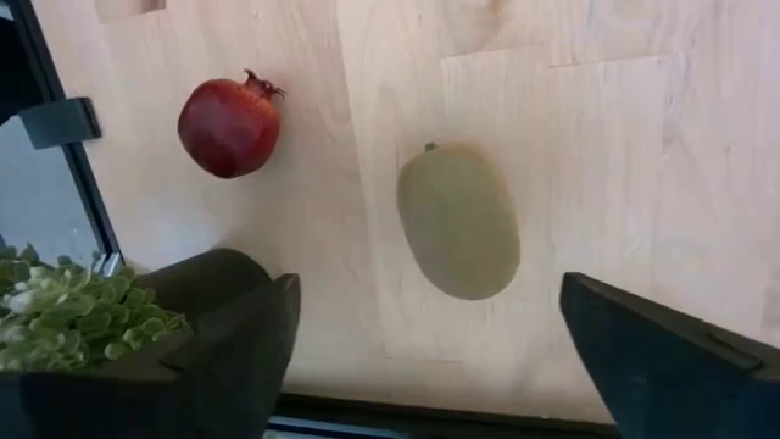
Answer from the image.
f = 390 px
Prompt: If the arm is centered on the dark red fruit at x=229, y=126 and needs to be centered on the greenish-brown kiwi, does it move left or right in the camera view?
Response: right

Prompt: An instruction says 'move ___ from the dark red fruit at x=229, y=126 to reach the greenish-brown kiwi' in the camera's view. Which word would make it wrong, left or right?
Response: left

